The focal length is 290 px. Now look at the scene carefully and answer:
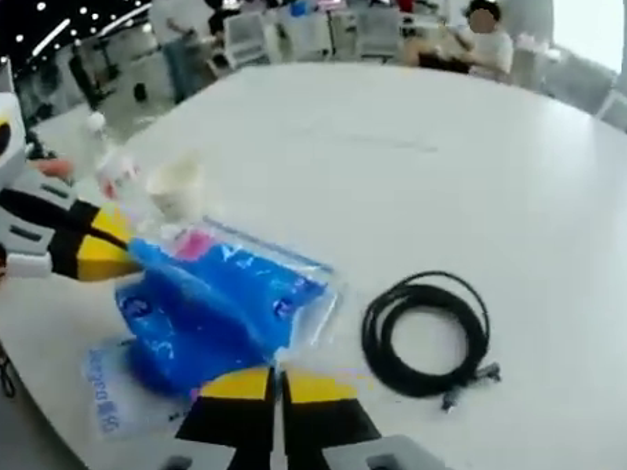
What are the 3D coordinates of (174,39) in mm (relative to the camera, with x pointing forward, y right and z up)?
(2642, -1569, 2388)

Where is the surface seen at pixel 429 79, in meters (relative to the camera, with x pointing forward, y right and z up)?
(0.756, 0.368, 0.470)

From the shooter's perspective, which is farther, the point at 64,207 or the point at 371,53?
the point at 371,53

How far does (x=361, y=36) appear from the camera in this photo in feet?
8.190

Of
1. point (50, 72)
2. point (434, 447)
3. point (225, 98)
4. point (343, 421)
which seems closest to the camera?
point (343, 421)

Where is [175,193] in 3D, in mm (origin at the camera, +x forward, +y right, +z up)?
(287, -146, 45)

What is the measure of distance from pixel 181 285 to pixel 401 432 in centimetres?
18.8

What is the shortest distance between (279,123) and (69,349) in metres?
0.536

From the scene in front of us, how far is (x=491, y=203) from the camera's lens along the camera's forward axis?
343mm

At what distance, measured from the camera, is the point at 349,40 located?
2731 mm

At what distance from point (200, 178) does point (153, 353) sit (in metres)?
0.216

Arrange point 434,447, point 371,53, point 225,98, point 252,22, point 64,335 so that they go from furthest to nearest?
point 371,53 > point 252,22 > point 225,98 > point 64,335 > point 434,447

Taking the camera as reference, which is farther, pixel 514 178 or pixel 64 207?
pixel 514 178

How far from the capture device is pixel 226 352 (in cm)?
14.2

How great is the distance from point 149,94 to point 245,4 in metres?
2.377

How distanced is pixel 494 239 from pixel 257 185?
324 mm

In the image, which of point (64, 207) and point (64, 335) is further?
point (64, 335)

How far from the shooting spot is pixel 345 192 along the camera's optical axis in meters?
0.380

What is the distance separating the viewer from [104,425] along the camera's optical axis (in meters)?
0.162

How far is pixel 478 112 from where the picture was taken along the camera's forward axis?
562 mm

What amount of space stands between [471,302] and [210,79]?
12.446 feet

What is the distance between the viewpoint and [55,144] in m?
1.290

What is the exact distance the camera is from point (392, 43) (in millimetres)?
2415
